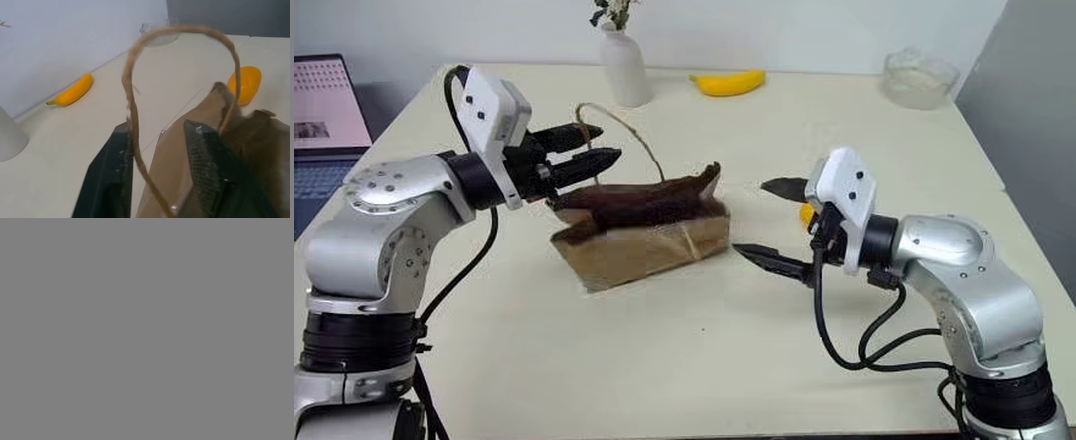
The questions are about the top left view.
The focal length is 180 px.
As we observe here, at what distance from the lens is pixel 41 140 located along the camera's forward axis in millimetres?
427

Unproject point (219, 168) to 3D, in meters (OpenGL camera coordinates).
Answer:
(0.025, -0.020, -0.062)

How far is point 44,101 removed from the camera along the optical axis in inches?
23.60

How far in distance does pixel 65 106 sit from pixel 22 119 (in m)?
0.130

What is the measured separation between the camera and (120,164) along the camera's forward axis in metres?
0.065

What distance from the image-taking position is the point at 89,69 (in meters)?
0.700

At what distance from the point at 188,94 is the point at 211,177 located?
37.6cm

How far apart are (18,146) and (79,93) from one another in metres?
0.203

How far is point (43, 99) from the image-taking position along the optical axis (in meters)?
0.611

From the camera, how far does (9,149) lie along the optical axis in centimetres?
40.5

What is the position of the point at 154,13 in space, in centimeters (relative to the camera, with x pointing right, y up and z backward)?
(4.0, 46.0, -86.2)

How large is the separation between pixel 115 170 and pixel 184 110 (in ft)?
1.103

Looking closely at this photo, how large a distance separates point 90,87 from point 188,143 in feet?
1.749

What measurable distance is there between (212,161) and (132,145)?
0.106 ft

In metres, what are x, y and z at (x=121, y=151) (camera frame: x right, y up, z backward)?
(-0.010, -0.016, -0.071)

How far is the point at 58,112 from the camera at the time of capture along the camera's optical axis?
50.4cm

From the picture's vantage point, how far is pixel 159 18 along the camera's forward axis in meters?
0.902

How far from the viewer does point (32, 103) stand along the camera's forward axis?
0.590m
